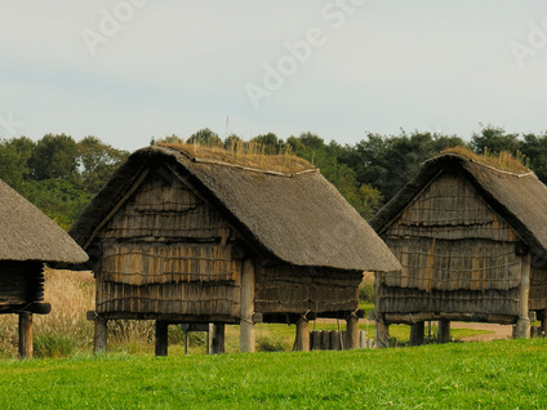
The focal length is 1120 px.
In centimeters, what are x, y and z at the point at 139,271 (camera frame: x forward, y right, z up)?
(2478, -297, -148)

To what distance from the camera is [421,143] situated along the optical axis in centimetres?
7224

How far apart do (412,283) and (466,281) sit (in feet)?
4.97

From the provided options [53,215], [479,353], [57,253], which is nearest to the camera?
[479,353]

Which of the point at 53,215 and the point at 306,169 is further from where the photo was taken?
the point at 53,215

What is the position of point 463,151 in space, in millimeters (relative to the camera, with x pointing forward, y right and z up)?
(29795, 5009, 1404)

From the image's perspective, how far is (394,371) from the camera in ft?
43.1

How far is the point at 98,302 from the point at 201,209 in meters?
3.45

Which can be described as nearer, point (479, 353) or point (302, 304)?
point (479, 353)

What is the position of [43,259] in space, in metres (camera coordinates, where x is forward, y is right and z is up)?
(21.93, -4.55, -1.08)

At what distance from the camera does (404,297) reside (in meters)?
30.5

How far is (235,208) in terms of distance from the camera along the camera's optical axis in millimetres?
23384

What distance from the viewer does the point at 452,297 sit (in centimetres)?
2980

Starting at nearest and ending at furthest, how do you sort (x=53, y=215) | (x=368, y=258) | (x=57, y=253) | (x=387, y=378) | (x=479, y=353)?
1. (x=387, y=378)
2. (x=479, y=353)
3. (x=57, y=253)
4. (x=368, y=258)
5. (x=53, y=215)

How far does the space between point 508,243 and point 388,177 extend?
147 feet

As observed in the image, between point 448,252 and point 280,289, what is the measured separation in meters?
6.56

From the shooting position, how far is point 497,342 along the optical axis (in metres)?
19.4

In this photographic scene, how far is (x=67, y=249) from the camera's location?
22.5 meters

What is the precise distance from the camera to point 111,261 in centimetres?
2520

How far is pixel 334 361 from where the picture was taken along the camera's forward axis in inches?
603

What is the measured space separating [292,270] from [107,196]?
178 inches

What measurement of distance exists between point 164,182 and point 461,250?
358 inches

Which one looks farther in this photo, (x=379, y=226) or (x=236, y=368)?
(x=379, y=226)
